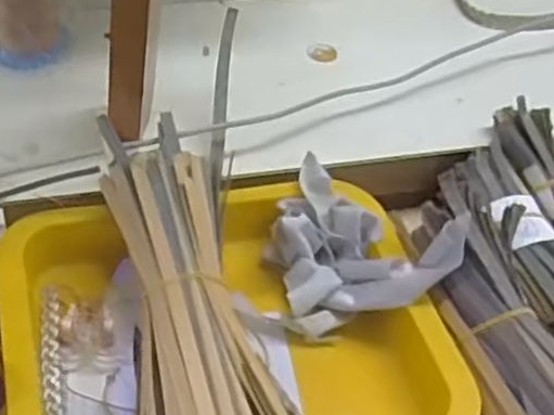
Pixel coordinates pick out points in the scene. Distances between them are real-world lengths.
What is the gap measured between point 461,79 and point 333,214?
0.656 ft

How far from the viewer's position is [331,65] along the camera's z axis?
644 mm

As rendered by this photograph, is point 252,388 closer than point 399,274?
Yes

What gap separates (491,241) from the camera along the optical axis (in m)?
0.50

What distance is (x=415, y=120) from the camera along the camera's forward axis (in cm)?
62.1

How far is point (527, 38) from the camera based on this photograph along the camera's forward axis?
2.313 ft

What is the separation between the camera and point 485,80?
2.158ft

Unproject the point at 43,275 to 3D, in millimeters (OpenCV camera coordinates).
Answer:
(-150, 44, 488)

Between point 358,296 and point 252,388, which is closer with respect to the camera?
point 252,388

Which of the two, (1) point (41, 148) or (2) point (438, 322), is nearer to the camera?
(2) point (438, 322)

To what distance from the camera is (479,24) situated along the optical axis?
716 mm

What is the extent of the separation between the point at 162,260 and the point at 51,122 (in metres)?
0.17

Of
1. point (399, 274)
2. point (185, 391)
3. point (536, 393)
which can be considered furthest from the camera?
point (399, 274)

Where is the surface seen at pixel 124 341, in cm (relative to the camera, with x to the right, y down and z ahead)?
(-9.4, 8.3, 47.4)

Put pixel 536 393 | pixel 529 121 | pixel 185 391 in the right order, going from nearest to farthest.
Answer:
pixel 185 391 < pixel 536 393 < pixel 529 121

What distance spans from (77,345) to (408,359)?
19.7cm

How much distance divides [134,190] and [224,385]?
0.13 m

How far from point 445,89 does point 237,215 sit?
0.710ft

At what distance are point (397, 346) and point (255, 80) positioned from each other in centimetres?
23.6

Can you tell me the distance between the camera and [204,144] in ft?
1.76

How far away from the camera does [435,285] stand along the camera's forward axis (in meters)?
0.49

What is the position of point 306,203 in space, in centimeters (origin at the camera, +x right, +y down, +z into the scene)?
(1.8, -0.3, 52.1)

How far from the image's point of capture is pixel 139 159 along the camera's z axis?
0.47 m
